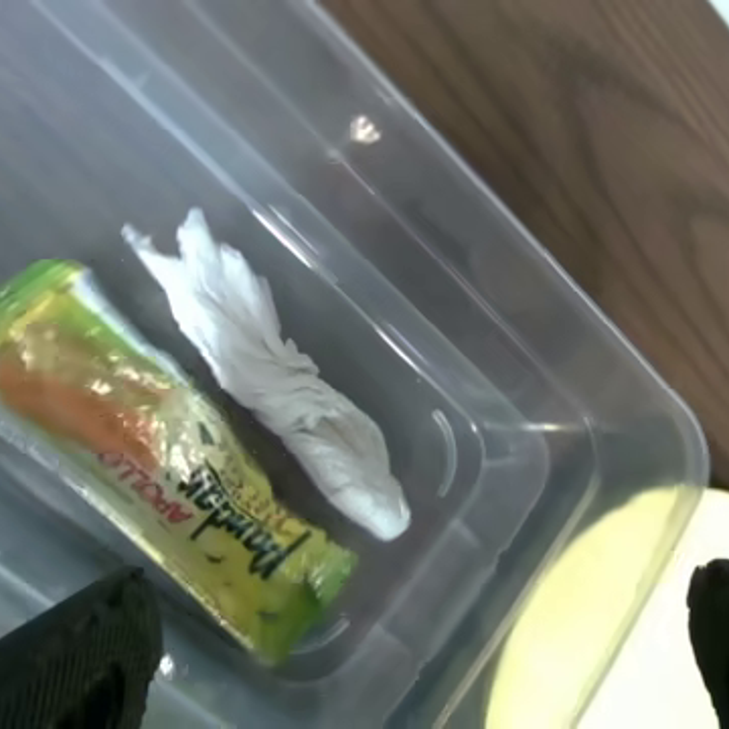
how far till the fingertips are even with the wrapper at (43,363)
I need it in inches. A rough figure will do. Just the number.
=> 4
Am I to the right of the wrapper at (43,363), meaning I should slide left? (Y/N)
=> Y.
